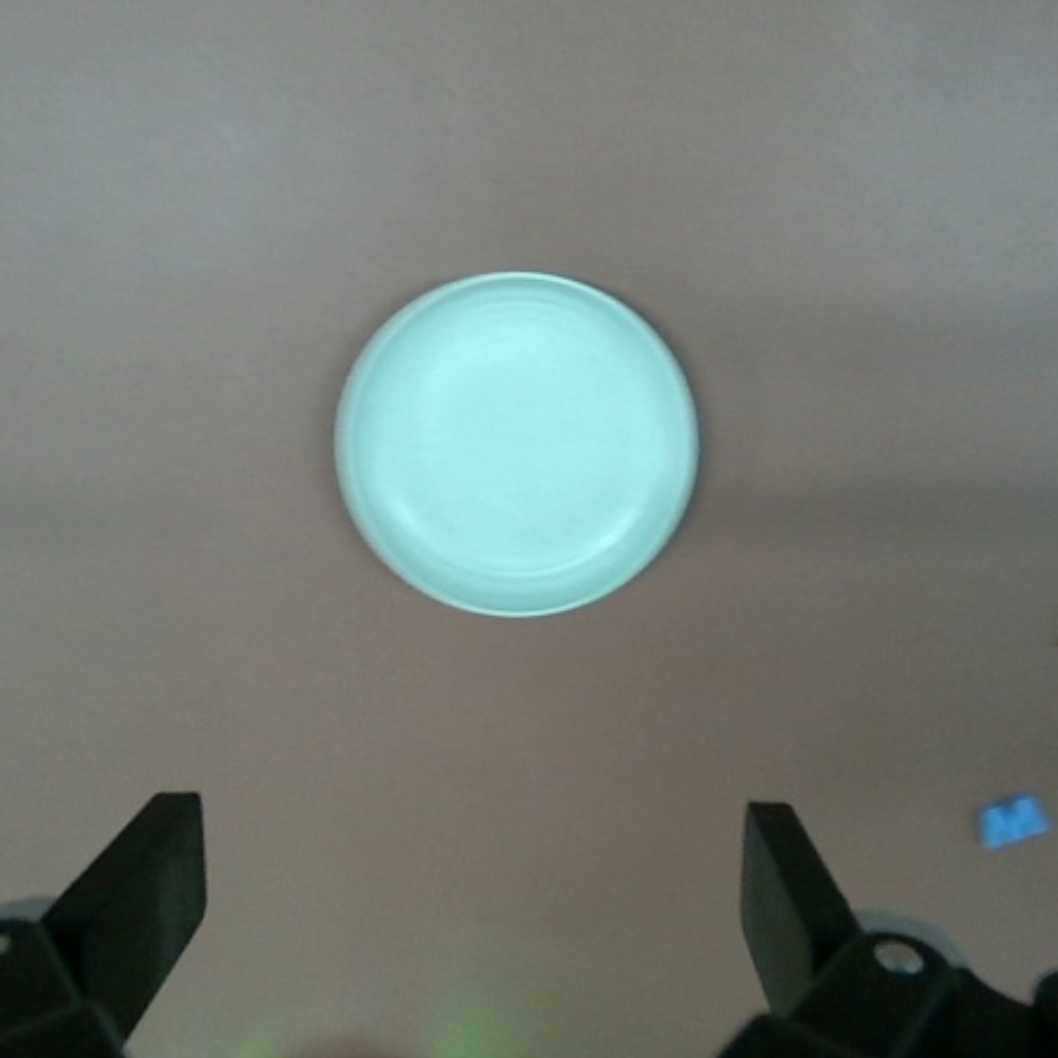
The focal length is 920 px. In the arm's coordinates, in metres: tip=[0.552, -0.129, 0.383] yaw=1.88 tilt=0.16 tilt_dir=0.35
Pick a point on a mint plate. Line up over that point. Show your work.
Mint plate: at (514, 441)
Where the gripper would land: (510, 446)
Offset right in the picture ≈ 0.002 m
Offset up in the picture ≈ 0.004 m
Picture right, in the arm's axes = (cos(yaw), sin(yaw)) = (cos(1.88), sin(1.88)) = (-0.304, 0.953)
Picture up, in the arm's axes = (-sin(yaw), cos(yaw)) = (-0.953, -0.304)
Move = offset right × picture right + offset up × picture up = 0.002 × (-0.304, 0.953) + 0.004 × (-0.953, -0.304) = (-0.004, 0.001) m
New position = tip + move = (0.552, -0.129) + (-0.004, 0.001) = (0.548, -0.128) m
Length of the move = √((-0.004)² + 0.001²) = 0.004 m
Lined up to begin with (within 0.02 m)? 0.004 < 0.02, so yes
